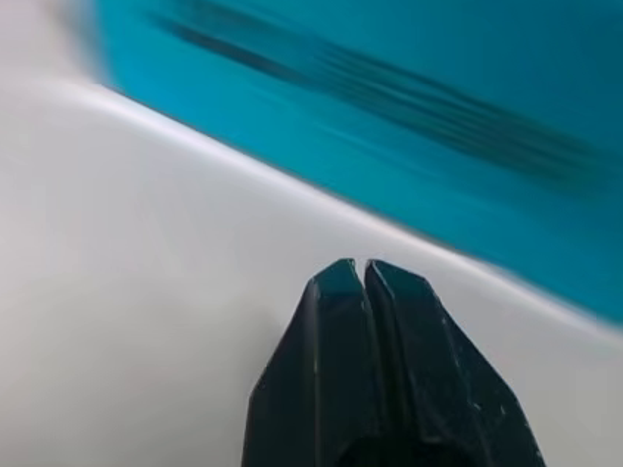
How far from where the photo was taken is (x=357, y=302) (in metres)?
0.078

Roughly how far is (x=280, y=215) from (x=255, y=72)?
4.2cm

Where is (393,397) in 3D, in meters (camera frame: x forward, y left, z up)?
(0.066, -0.009, -0.019)

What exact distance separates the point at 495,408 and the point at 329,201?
11.9cm

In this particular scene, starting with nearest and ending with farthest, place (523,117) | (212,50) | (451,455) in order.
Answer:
(451,455)
(523,117)
(212,50)

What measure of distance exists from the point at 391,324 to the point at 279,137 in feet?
0.368

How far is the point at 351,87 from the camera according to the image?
0.150 m

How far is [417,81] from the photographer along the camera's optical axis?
13.8 cm

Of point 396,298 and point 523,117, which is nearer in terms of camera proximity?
point 396,298

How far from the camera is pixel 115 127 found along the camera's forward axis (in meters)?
0.194

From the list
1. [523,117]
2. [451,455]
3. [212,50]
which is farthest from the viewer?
[212,50]

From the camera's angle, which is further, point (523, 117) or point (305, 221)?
point (305, 221)

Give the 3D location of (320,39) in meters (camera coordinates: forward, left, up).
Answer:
(0.144, -0.002, 0.048)

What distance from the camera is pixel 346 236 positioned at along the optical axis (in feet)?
0.560

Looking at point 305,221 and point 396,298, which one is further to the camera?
point 305,221

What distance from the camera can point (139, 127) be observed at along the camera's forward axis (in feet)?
0.638

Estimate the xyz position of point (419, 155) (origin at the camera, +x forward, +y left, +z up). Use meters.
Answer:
(0.154, -0.028, 0.021)

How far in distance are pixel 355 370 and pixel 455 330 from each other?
1.6cm

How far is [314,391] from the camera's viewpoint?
66 mm

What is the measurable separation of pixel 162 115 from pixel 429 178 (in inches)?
3.79

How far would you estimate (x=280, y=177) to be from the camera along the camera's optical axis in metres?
0.185

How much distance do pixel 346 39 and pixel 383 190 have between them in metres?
0.046

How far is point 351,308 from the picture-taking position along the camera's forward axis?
3.04 inches
